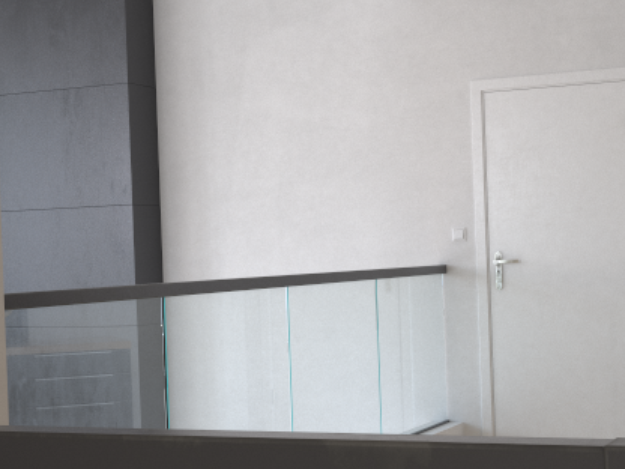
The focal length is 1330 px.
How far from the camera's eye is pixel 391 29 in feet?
25.4

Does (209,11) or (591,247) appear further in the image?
(209,11)

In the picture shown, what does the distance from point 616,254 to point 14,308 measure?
159 inches

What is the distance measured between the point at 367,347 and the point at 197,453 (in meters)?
5.21

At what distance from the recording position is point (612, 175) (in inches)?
283

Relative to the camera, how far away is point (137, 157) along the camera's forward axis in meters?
8.18

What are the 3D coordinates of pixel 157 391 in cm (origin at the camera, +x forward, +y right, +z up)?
(479, -56, -56)

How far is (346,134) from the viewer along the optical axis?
7.85 metres

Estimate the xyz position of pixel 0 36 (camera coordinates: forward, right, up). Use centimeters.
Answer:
(851, -196, 124)

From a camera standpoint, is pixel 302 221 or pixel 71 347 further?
pixel 302 221

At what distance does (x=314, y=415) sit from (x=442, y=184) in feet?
6.87

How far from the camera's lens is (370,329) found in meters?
6.59

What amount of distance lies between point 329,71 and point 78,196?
174cm

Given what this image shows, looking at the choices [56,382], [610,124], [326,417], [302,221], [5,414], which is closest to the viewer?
[5,414]

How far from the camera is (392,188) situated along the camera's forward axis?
7.72 m

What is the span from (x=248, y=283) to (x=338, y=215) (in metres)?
2.52

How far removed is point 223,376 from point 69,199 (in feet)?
11.0

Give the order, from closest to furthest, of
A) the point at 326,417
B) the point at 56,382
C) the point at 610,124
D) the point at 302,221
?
1. the point at 56,382
2. the point at 326,417
3. the point at 610,124
4. the point at 302,221

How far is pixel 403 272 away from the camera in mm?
6969

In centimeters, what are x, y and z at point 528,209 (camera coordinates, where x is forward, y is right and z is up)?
(738, 120, 14)

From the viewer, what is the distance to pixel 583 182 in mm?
7246

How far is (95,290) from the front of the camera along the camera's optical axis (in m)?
4.43

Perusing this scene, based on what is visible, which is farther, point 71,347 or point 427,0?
point 427,0
